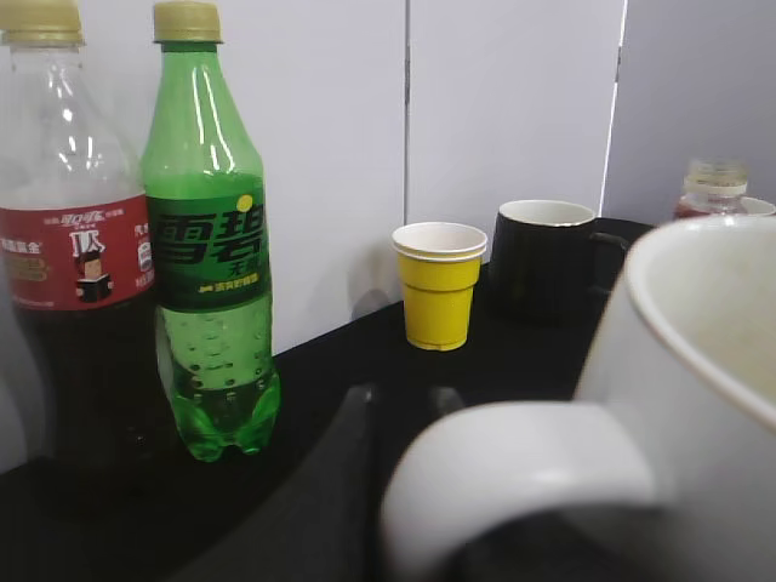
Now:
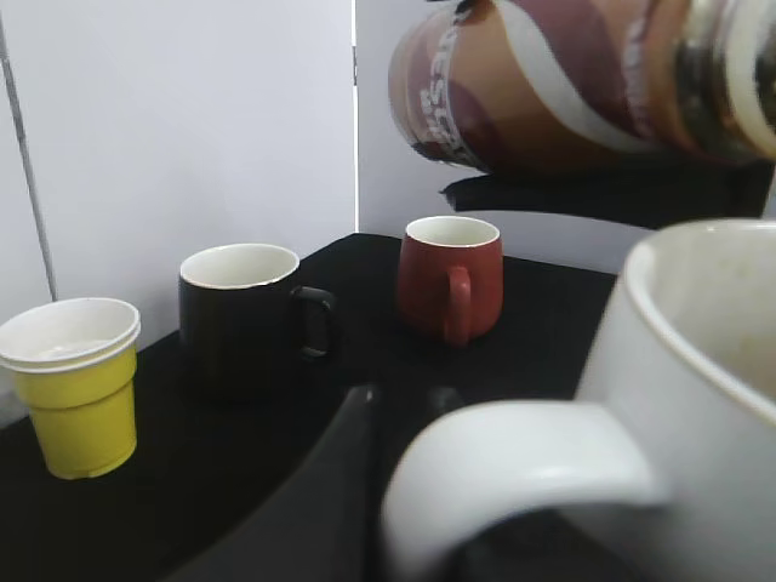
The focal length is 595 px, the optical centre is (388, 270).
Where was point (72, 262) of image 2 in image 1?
[417, 200]
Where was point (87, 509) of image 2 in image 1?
[444, 367]
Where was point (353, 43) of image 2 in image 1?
[620, 43]
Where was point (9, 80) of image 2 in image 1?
[407, 58]
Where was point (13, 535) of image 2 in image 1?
[399, 373]
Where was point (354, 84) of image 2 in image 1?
[616, 80]
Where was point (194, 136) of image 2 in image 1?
[500, 113]
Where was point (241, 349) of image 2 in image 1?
[545, 277]
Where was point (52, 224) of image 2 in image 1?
[411, 169]
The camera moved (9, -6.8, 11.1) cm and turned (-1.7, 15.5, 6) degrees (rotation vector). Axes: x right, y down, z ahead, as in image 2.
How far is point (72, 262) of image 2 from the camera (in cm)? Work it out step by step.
In image 1: (417, 200)
Lens distortion: small
Corrected for the turn = (417, 200) rotated by (1.7, -15.5, -6) degrees = (245, 186)
Disparity in x = 245 − 72 = 173 px
Pixels from centre = 245 − 388 = -143 px
Depth = (focal length × move right − pixels from centre × move ahead) / disparity = (595 × 9 − (-143) × 11.1) / 173 = (5355 − (-1587.3)) / 173 = 6942.3 / 173 = 40.1 cm
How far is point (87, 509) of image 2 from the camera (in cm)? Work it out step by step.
In image 1: (444, 367)
Lens distortion: small
Corrected for the turn = (444, 367) rotated by (1.7, -15.5, -6) degrees = (291, 352)
Disparity in x = 291 − 87 = 204 px
Pixels from centre = 291 − 388 = -97 px
Depth = (focal length × move right − pixels from centre × move ahead) / disparity = (595 × 9 − (-97) × 11.1) / 204 = (5355 − (-1076.7)) / 204 = 6431.7 / 204 = 31.5 cm
